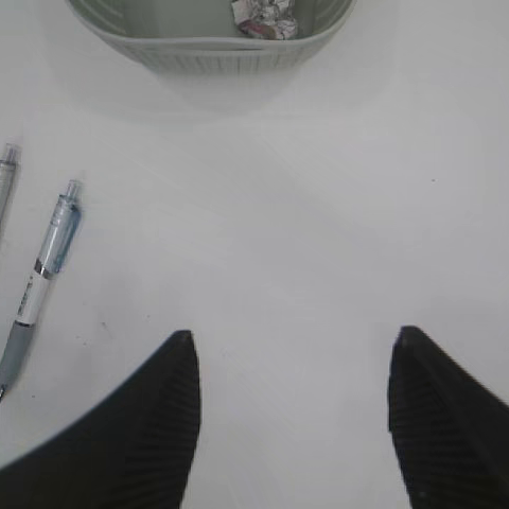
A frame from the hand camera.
The side-to-side move that centers the gripper on the basket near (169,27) is 7.6cm to the left.
In this camera frame, the fingers aim at the basket once they move up.
The left/right displacement of the pen near (65,222) relative to the tool tip is 14.1cm to the left.
